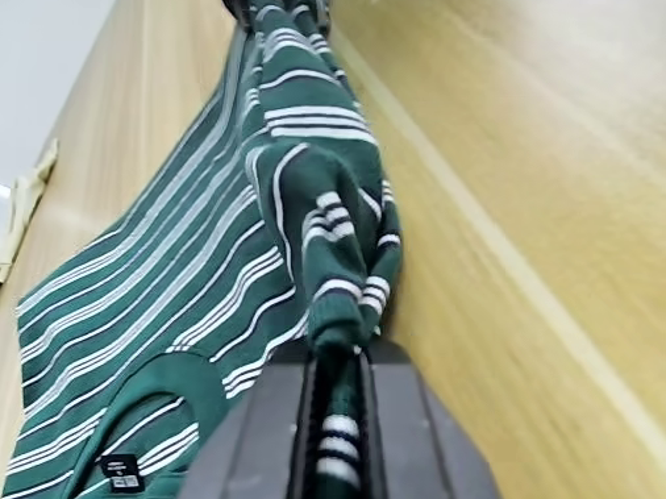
Under 0.3 meters from the camera, the point at column 115, row 383? True or false?
=> True
I'd like the distance from the camera to the point at column 316, row 235.
=> 0.094 meters
How far is the point at column 363, row 225 from where the picture was taken?
=> 0.099 meters
Find the difference in distance from the camera, the point at column 349, row 198 versus the point at column 653, row 169.
=> 0.026 meters
Is the point at column 23, row 188 more remote from the camera than the point at column 24, row 335? True or false?
=> True
How much distance lies between the point at column 23, row 188 and the point at column 24, row 335, point to point?
=> 0.415 meters
How far is the point at column 115, row 383 away from the point at column 653, row 169?
=> 0.217 meters
